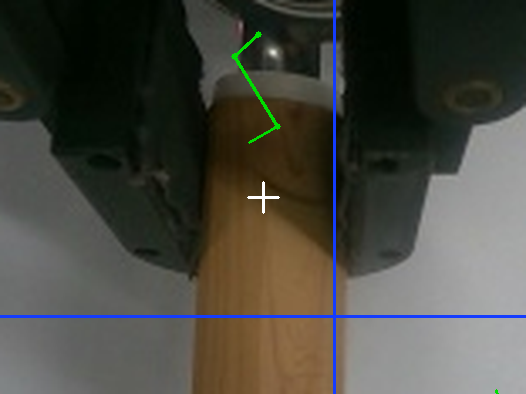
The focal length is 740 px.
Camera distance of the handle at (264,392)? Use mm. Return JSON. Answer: {"answer_mm": 87}
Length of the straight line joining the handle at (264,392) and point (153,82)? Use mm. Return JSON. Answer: {"answer_mm": 38}
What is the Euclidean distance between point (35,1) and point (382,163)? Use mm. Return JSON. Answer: {"answer_mm": 37}
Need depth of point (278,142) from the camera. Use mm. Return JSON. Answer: {"answer_mm": 95}
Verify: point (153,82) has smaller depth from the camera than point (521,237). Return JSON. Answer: {"answer": true}
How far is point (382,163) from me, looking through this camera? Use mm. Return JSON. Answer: {"answer_mm": 79}
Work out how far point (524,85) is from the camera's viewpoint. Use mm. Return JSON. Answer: {"answer_mm": 69}
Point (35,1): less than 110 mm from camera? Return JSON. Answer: {"answer": true}
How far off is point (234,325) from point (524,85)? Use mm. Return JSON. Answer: {"answer_mm": 44}
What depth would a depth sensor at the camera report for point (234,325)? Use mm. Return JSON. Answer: {"answer_mm": 90}
